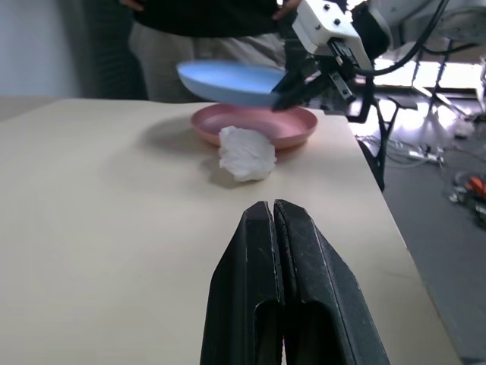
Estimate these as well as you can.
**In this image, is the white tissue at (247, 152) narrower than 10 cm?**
Yes.

